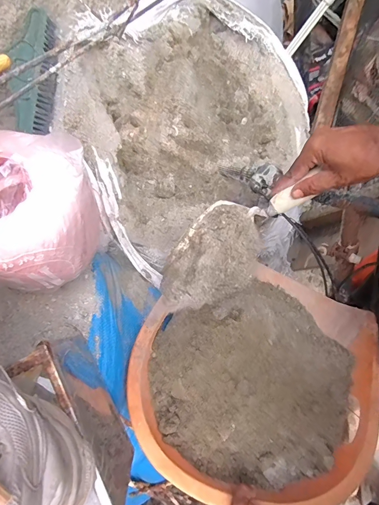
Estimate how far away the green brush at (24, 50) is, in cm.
55.9
